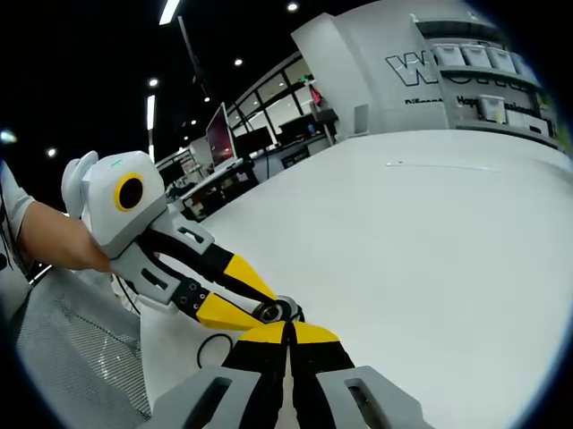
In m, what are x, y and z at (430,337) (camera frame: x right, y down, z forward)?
(0.093, 0.072, 0.082)

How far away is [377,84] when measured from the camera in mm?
1534

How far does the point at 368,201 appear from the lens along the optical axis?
0.28 meters

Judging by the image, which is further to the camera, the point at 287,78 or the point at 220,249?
the point at 287,78

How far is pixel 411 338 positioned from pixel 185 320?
0.759 ft

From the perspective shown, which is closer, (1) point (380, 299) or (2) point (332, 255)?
(1) point (380, 299)

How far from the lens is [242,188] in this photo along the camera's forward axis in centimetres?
249.7

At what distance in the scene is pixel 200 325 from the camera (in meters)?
0.17

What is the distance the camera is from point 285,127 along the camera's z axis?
269.9 cm

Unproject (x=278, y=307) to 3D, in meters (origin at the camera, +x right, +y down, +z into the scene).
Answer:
(-0.007, 0.061, 0.137)

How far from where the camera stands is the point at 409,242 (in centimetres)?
16.6

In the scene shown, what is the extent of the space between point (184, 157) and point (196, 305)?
16.357 feet

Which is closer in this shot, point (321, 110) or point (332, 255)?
point (332, 255)

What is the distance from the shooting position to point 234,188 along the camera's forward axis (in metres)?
2.62

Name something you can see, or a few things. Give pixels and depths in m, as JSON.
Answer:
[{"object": "small metal wheel", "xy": [275, 309], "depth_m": 0.137}]

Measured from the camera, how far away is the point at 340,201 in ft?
1.03

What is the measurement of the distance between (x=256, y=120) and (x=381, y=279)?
4.58m

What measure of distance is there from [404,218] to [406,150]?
388mm
